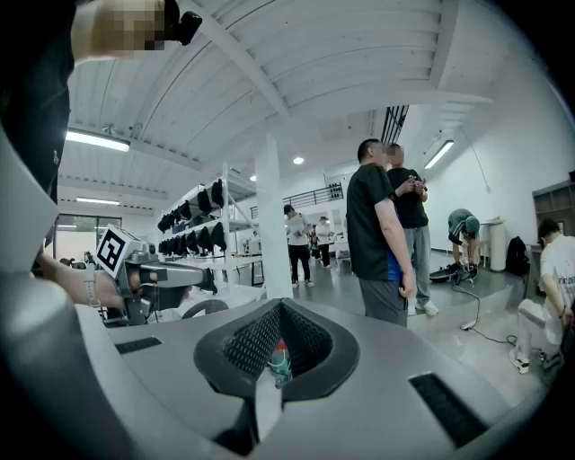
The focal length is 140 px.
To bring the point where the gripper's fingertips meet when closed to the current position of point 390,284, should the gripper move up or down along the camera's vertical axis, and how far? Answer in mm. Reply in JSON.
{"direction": "down", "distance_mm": 221}

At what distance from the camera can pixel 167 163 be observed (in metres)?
1.744

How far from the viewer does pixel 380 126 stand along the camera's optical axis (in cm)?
360.4

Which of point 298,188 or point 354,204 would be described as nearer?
point 354,204

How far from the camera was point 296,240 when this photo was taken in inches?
98.13

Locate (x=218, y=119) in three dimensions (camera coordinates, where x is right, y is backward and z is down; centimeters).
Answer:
(-92.8, -143.5, -153.2)

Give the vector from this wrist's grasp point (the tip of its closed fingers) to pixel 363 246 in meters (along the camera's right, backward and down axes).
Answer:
(0.430, -0.584, 0.033)

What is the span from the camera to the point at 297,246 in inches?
98.39

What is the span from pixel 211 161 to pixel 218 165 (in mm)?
182

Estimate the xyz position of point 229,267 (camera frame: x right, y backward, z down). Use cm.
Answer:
(-50.4, -112.9, 32.0)

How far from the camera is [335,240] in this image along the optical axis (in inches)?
132.57

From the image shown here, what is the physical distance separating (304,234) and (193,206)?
1855mm

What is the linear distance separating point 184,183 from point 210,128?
5.891ft

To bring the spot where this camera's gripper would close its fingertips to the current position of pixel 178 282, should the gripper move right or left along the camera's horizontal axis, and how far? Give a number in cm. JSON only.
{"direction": "left", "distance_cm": 16.3}

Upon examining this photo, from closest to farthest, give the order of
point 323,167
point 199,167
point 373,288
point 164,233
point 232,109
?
point 373,288
point 232,109
point 164,233
point 199,167
point 323,167

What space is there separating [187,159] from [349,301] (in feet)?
11.597

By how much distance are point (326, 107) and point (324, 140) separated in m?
4.384

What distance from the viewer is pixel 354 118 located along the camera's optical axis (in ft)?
12.152

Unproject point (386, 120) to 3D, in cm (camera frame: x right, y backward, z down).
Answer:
(274.3, -261.3, -302.7)

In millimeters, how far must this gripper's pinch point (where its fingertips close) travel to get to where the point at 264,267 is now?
1461

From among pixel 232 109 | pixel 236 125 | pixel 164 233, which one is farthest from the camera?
pixel 164 233

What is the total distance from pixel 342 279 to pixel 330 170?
18.410 ft

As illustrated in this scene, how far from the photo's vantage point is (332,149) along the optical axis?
5211mm

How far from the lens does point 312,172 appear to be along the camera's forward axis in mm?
6616

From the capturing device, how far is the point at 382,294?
594 mm

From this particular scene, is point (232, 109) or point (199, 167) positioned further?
point (199, 167)
